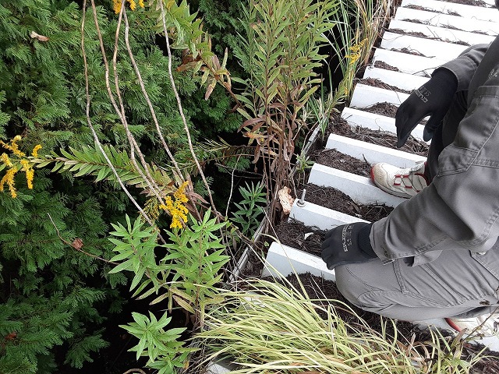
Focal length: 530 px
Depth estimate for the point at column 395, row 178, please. 138.9 cm
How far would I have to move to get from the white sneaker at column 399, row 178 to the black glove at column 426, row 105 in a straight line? 20.4 cm
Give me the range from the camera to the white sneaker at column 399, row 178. 138.2 cm
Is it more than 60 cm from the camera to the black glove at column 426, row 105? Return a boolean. true
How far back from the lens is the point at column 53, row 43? 107.8 cm
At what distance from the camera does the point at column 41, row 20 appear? 105.2 cm
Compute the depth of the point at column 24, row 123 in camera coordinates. 110.5 cm
